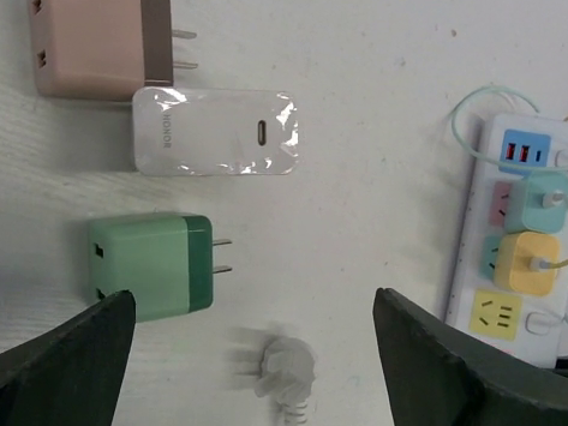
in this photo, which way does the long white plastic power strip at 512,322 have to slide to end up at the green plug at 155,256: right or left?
left
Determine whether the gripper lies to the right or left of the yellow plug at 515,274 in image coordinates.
left
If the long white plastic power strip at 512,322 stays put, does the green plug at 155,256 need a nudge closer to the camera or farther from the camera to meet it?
farther
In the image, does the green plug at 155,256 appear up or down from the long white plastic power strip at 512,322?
up
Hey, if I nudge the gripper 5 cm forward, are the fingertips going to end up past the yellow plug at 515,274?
No.
